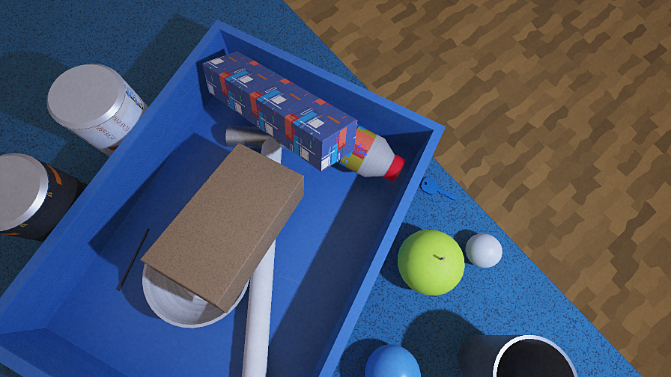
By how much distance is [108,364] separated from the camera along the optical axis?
364 mm

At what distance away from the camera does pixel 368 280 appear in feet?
1.09

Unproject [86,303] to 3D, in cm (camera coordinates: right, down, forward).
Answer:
(-27.6, 12.8, 38.0)

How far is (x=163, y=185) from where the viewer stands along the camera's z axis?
0.42 m

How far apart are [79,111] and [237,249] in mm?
205

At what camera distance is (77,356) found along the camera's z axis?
34.9cm

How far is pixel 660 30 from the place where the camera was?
4.479 feet

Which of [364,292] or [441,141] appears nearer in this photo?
[364,292]

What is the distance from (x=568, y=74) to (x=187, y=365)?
1507 millimetres

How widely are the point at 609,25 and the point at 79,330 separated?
1.86 meters

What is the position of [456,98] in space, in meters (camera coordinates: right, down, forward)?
(0.432, -0.322, 1.224)

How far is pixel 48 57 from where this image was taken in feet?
1.54

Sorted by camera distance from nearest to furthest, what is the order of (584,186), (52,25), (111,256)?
(111,256)
(52,25)
(584,186)

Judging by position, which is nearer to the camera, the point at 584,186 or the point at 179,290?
the point at 179,290

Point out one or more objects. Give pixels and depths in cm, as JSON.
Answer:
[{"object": "can", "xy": [95, 105], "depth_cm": 33.4}, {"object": "box", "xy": [228, 227], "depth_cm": 32.4}]

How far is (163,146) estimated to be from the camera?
414 mm

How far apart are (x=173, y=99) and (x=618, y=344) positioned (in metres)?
1.32

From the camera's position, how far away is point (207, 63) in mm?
386
